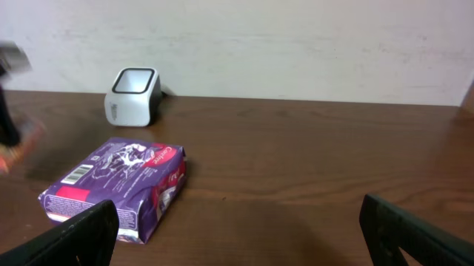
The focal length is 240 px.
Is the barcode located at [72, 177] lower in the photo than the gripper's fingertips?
No.

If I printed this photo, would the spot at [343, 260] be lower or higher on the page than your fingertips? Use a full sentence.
The spot at [343, 260] is lower in the photo.

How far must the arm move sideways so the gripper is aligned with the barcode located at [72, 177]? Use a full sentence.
The left-right offset of the barcode located at [72, 177] with respect to the end effector is 183 mm to the left.

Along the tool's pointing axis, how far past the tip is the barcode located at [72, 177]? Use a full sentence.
Projected onto the approach axis, the distance from the fingertips to the barcode located at [72, 177] comes to 149 mm.

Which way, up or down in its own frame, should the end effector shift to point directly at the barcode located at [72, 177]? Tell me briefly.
The gripper should go down.

